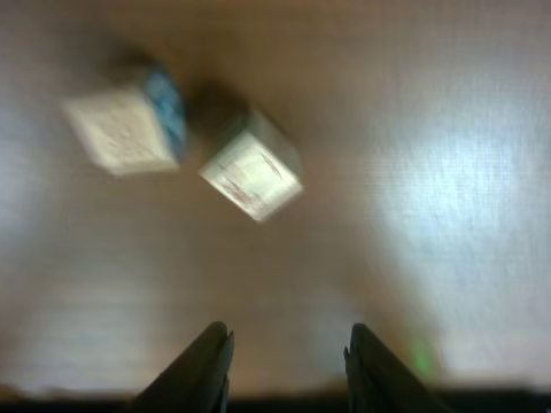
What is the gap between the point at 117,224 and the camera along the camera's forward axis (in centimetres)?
20.7

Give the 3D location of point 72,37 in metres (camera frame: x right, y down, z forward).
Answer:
(-0.081, -0.067, 0.149)

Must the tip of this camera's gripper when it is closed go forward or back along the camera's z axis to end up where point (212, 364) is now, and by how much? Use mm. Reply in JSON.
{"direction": "back", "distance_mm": 18}

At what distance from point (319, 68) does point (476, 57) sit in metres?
0.067

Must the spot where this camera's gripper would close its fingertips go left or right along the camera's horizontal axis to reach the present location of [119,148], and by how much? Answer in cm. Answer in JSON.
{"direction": "left", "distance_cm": 6.3}

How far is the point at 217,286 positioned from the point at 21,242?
0.114 m

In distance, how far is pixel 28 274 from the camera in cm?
23.0

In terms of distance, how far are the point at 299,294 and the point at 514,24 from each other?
7.19 inches

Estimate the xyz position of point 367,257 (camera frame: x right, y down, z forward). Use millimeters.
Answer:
(56, 31, 225)

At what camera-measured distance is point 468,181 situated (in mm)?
192

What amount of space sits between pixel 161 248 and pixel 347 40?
5.86 inches

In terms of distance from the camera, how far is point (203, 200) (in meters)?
0.198

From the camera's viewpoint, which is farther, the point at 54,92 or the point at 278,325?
the point at 278,325

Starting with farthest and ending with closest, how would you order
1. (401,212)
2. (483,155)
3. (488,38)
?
(401,212)
(483,155)
(488,38)

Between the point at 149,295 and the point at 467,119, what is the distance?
0.689 ft

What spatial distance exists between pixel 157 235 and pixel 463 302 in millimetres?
206

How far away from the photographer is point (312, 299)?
0.814 ft

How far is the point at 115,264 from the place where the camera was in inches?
8.88

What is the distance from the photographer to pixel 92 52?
15.3cm

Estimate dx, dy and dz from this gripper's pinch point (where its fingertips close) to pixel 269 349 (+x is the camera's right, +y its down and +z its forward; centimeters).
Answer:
(-0.7, 7.4, 18.7)

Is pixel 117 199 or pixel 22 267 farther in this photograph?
pixel 22 267

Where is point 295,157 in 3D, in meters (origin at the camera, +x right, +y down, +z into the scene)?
(0.010, -0.023, 0.179)

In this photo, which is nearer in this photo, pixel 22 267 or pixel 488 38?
pixel 488 38

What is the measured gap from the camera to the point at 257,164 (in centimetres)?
15.2

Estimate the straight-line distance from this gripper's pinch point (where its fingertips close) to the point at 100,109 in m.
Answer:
0.104

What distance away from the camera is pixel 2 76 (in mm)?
159

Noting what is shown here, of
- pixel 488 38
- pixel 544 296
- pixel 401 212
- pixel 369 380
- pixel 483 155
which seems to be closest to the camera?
pixel 369 380
